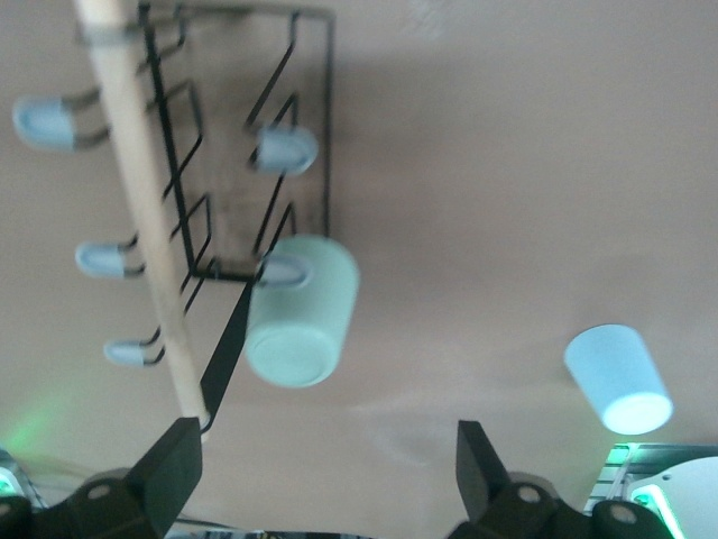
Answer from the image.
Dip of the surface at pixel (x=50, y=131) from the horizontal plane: 6°
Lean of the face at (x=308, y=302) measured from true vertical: 12°
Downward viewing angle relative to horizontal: 56°
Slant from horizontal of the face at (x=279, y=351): 5°
